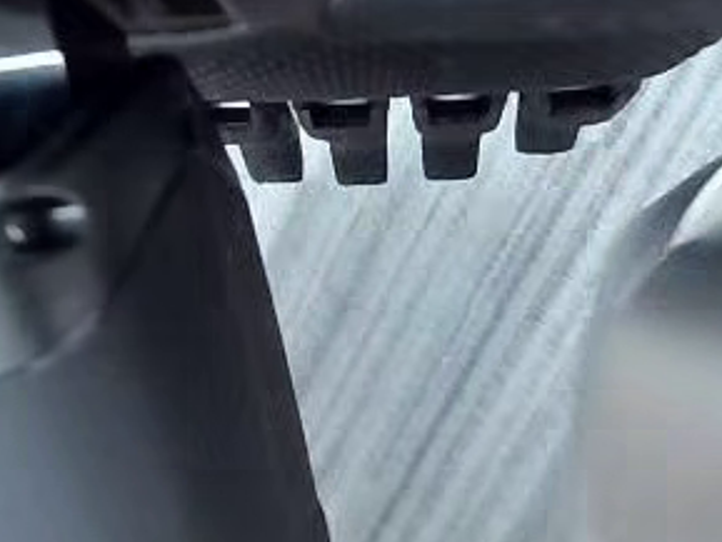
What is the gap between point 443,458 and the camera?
0.64 m

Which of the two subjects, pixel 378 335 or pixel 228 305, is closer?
pixel 228 305

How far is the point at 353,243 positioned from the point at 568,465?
26.7 centimetres

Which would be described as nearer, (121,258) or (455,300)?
(121,258)

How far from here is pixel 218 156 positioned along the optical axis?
0.230 feet

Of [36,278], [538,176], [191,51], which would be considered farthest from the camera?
[538,176]

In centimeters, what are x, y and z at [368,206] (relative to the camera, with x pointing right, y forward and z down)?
(0.7, 68.9, -5.9)

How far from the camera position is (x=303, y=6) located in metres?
0.06

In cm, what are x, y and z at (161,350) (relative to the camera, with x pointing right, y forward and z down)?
(-1.5, 5.5, 0.6)

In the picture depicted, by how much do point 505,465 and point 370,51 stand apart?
0.59m

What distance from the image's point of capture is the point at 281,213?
72.9 centimetres

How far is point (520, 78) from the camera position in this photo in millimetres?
86

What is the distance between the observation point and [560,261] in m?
0.61

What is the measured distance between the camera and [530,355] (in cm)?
61.7

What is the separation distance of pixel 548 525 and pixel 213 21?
23.93 inches

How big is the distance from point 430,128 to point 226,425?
6.9 centimetres

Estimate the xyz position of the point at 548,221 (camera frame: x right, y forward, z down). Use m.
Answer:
(0.154, 0.616, -0.041)

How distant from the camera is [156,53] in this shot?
0.218 ft

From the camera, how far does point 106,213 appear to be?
0.05 metres

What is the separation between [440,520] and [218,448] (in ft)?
2.04

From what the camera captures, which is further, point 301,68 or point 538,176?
point 538,176

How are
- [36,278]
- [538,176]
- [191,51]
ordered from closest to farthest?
[36,278], [191,51], [538,176]
